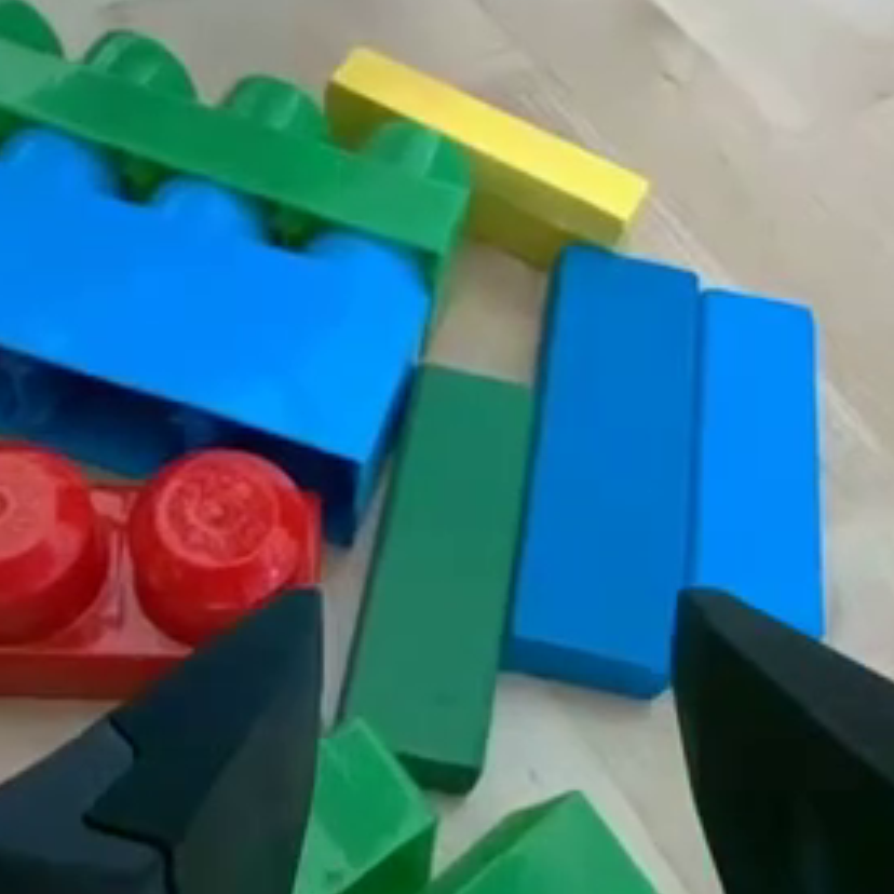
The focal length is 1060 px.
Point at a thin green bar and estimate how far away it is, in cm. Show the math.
Pixel: (438, 571)
Opposite edges: (369, 567), (510, 590)
Size in the image = √((510 - 369)² + (590 - 567)²) = 143 px
Physical size ≈ 2.4 cm
Depth = focal length × physical size / size in the image = 1060 × 2.4 / 143 = 17.8 cm
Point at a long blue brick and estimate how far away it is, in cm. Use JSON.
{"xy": [53, 280], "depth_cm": 18.1}
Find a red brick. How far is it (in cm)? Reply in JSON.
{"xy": [108, 555], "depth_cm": 16.5}
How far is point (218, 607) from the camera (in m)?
0.15
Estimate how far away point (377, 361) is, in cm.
18.0
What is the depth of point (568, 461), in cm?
19.3
